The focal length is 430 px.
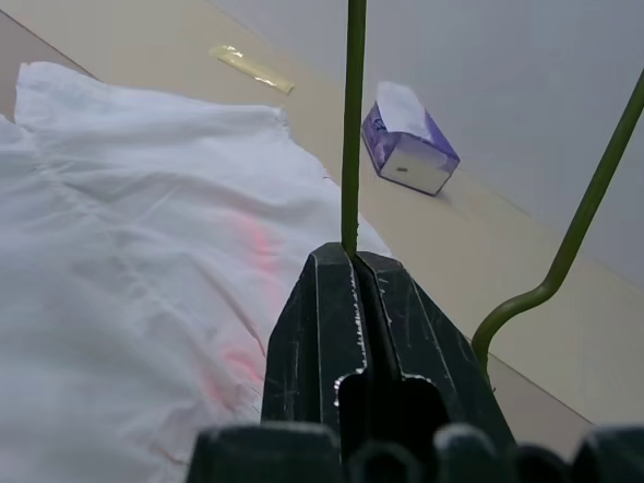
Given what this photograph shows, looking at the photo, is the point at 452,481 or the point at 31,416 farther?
the point at 31,416

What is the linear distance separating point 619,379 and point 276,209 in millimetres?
384

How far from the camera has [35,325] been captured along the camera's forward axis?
0.197 meters

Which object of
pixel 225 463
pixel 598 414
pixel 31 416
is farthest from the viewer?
pixel 598 414

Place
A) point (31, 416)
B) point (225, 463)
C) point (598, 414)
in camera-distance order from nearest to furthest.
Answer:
point (225, 463) < point (31, 416) < point (598, 414)

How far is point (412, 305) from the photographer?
2.74 inches

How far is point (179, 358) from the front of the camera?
0.711ft

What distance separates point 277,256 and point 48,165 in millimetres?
160

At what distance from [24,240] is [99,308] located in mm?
57

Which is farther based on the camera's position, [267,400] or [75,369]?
[75,369]

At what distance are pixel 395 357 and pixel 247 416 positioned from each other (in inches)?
6.84

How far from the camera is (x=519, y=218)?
655 millimetres

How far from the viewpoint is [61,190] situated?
264 millimetres

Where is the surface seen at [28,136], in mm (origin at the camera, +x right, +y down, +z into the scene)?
(-195, -70, 282)

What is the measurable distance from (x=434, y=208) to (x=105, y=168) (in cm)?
38.2

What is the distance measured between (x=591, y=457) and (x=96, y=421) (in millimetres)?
189

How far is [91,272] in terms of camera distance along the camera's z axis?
0.230 meters

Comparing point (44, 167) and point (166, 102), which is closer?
point (44, 167)

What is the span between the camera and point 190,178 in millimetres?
329

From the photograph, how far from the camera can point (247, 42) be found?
68.4 centimetres

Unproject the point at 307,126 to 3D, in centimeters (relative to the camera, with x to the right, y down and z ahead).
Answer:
(-1.9, -14.6, 54.4)

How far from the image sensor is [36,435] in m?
0.166

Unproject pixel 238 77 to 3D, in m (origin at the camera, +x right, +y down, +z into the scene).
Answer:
(-0.109, -0.216, 0.561)
